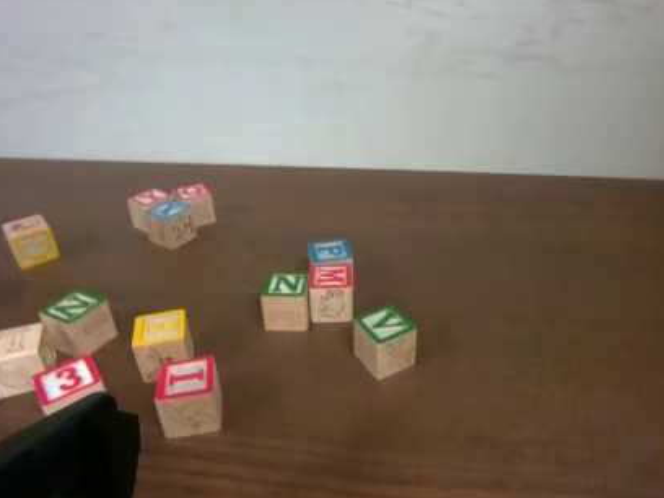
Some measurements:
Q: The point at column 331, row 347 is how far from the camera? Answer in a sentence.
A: The camera sees the point at column 331, row 347 at a depth of 36.4 cm.
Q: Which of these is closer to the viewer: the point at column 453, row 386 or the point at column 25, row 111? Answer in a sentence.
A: Between the point at column 453, row 386 and the point at column 25, row 111, the one that comes first in depth is the point at column 453, row 386.
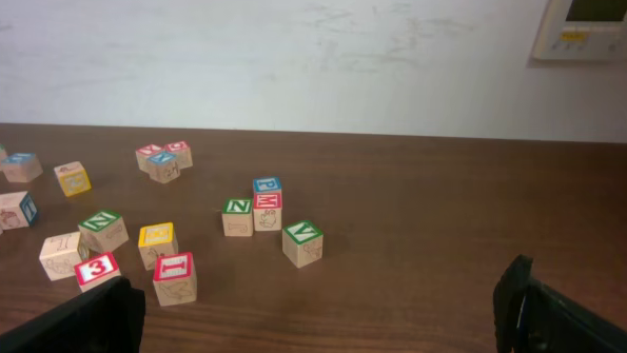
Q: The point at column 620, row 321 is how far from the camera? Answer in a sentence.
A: The camera sees the point at column 620, row 321 at a depth of 29.5 cm.
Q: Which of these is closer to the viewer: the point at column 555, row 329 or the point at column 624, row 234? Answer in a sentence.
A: Between the point at column 555, row 329 and the point at column 624, row 234, the one that comes first in depth is the point at column 555, row 329.
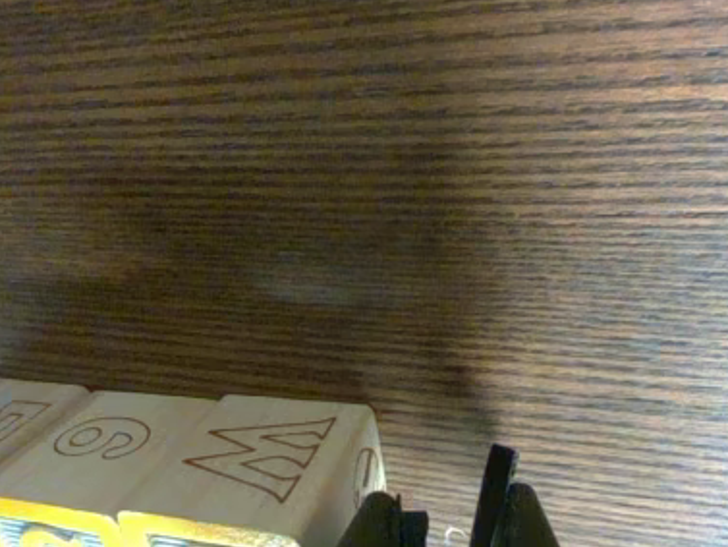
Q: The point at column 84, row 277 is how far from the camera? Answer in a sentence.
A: The camera sees the point at column 84, row 277 at a depth of 11.8 cm.
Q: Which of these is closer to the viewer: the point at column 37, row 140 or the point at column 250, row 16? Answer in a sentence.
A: Between the point at column 37, row 140 and the point at column 250, row 16, the one that comes first in depth is the point at column 250, row 16.
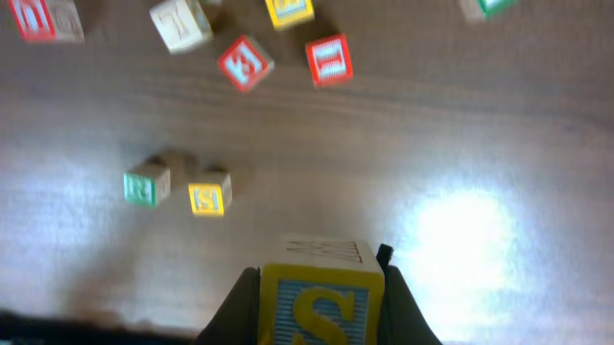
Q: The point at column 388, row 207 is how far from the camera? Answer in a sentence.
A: The camera sees the point at column 388, row 207 at a depth of 31.5 cm.
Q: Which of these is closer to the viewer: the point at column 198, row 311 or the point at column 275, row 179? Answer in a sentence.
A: Between the point at column 198, row 311 and the point at column 275, row 179, the one that comes first in depth is the point at column 275, row 179.
